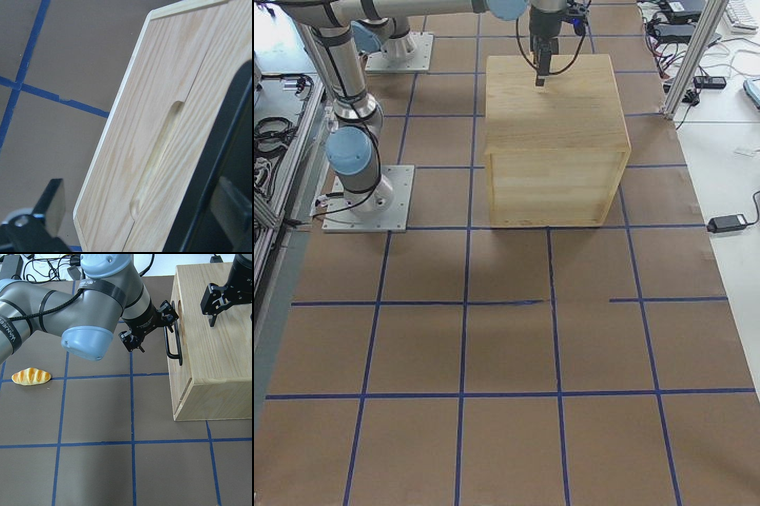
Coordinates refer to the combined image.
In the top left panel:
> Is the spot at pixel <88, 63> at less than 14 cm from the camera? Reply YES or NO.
NO
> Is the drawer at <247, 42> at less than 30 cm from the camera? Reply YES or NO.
YES
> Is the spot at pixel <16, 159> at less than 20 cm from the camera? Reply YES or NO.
NO
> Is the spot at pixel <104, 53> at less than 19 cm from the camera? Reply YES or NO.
NO
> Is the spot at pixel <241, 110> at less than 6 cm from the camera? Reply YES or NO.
NO
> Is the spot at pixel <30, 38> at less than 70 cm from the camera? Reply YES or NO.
YES
